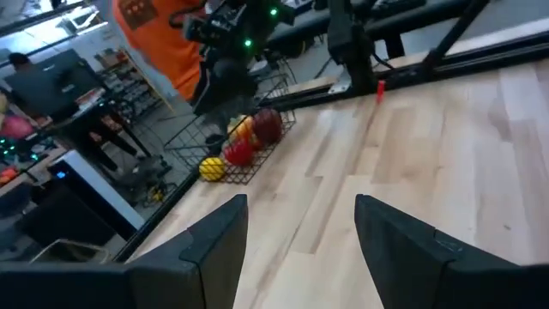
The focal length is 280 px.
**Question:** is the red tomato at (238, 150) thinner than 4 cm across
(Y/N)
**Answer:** N.

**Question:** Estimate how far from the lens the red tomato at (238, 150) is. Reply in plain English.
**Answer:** That's 62.5 cm.

